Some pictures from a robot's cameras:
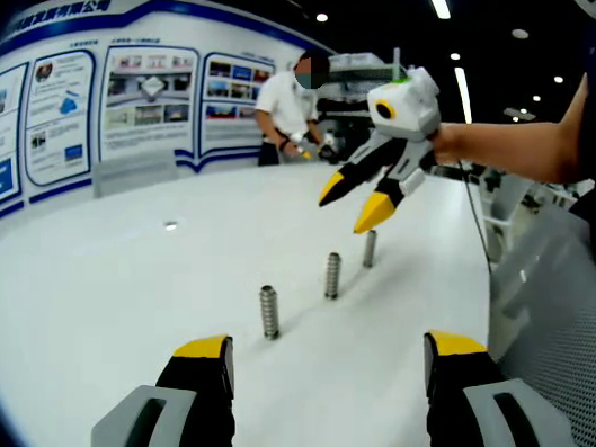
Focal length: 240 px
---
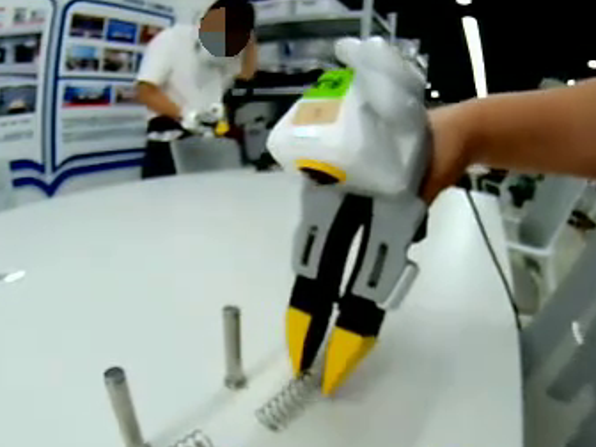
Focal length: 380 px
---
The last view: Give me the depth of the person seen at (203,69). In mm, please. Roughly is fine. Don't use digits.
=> One thousand three hundred eighty millimetres.
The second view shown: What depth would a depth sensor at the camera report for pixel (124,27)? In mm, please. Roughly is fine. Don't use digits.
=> Two thousand one hundred forty-eight millimetres.
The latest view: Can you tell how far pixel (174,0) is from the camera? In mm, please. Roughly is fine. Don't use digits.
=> Two thousand four hundred thirty-seven millimetres.
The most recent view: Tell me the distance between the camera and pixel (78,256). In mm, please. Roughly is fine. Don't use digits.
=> Four hundred eighty-five millimetres.
